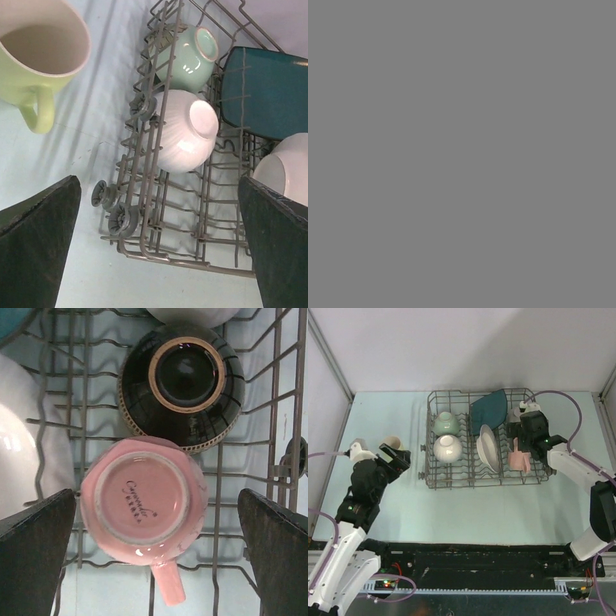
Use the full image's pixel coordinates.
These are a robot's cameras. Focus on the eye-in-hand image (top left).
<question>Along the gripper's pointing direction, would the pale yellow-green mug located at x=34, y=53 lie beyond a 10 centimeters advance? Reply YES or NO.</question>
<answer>YES</answer>
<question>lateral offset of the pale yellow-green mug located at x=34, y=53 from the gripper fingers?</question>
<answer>129 millimeters left or so.</answer>
